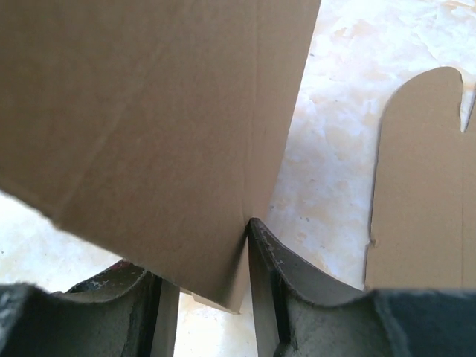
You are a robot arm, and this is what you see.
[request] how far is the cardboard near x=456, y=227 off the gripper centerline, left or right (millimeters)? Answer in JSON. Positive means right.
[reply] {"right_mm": 163}
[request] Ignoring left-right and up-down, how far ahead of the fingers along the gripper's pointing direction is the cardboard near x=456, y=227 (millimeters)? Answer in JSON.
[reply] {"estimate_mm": 36}
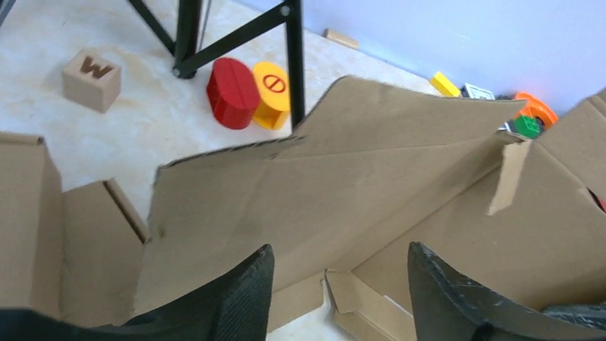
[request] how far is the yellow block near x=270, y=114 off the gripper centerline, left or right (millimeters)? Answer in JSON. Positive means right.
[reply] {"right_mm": -73}
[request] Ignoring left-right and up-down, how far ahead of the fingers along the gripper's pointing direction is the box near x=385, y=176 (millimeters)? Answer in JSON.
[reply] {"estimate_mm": 39}
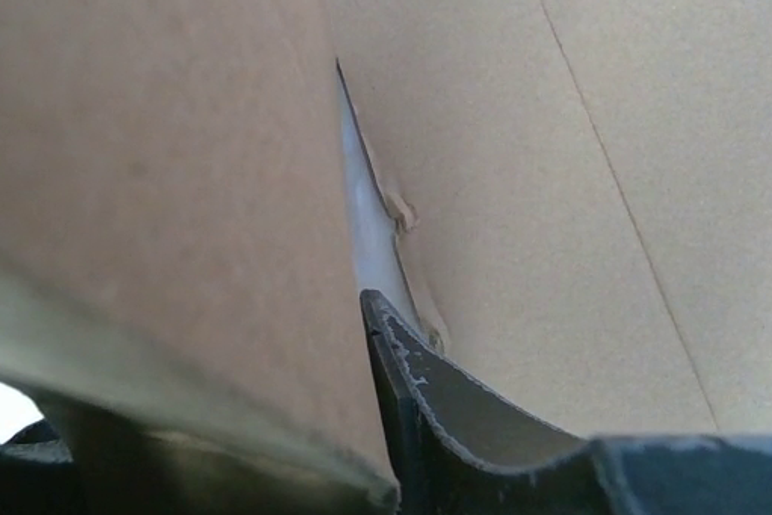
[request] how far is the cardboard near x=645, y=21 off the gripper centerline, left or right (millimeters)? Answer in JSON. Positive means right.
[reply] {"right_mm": 94}
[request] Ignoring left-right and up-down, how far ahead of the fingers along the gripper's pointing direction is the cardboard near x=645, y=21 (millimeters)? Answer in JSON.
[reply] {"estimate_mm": 73}
